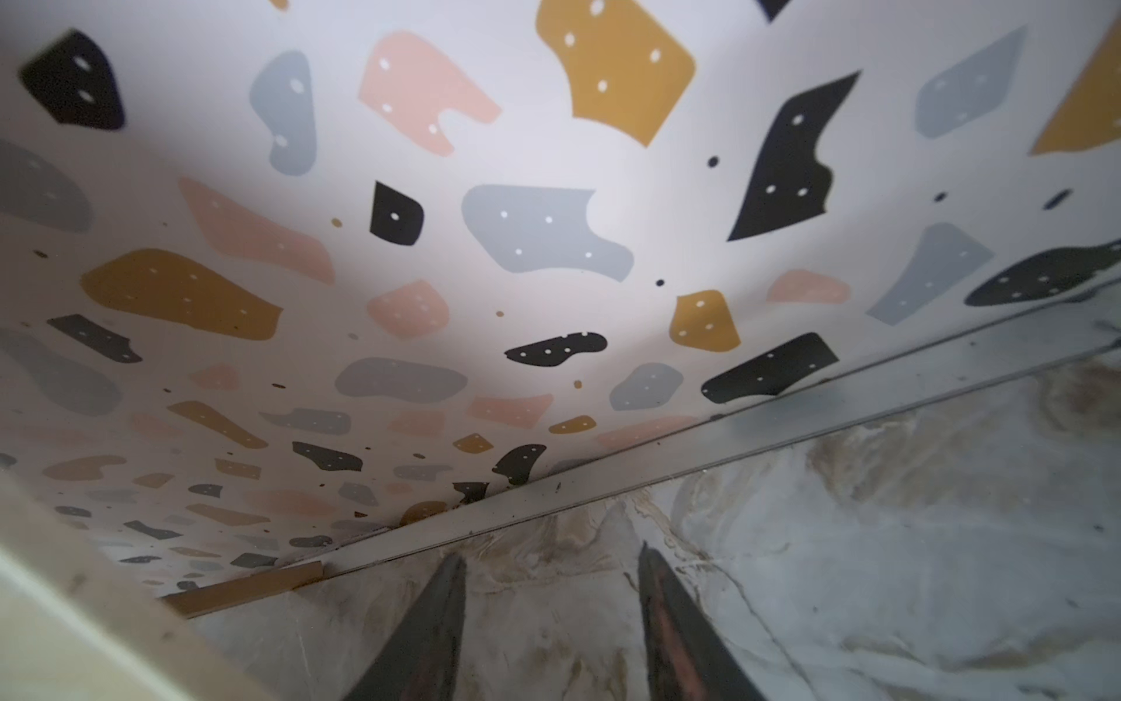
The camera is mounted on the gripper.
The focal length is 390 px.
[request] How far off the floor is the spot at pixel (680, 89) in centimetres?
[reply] Approx. 13.4 centimeters.
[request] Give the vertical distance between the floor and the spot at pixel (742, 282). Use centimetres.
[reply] Approx. 6.3 centimeters.
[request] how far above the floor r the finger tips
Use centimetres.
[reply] Approx. 10.0 centimeters.
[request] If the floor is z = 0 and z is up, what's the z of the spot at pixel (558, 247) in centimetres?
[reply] Approx. 11.5 centimeters.
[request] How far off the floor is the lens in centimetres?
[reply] Approx. 18.8 centimeters.
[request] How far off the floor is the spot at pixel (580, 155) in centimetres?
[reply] Approx. 13.6 centimeters.
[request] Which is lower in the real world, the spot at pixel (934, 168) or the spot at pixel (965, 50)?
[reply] The spot at pixel (934, 168).
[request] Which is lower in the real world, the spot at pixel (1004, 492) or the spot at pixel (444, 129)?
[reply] The spot at pixel (1004, 492).
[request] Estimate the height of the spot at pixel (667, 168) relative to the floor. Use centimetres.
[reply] Approx. 11.8 centimeters.
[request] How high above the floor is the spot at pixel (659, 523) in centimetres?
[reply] Approx. 0.0 centimeters.
